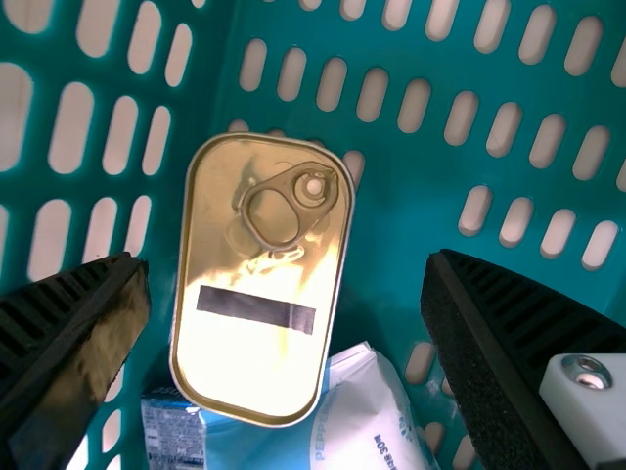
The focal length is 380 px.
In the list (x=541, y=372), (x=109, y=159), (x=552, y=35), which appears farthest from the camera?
(x=552, y=35)

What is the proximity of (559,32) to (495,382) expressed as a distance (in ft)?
0.481

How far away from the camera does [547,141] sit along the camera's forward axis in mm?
157

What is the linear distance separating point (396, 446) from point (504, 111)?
0.139m

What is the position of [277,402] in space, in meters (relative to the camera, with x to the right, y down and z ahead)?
(-0.013, 0.064, 0.139)

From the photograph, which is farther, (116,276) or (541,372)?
(116,276)

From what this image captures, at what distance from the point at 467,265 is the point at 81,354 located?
0.097 metres

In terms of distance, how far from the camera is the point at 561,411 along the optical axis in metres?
0.061

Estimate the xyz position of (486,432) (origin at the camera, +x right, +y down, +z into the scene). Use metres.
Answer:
(0.035, 0.041, 0.077)

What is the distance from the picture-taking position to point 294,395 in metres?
0.138

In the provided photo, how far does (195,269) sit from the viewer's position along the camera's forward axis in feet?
0.445

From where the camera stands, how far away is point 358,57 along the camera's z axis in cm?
16.1

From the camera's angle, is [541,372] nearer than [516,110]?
Yes

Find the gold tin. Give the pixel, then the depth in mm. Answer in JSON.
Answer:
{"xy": [262, 294], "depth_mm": 134}

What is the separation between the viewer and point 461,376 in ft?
0.295

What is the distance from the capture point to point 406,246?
171 millimetres

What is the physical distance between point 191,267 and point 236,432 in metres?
0.076

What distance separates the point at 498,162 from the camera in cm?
16.0
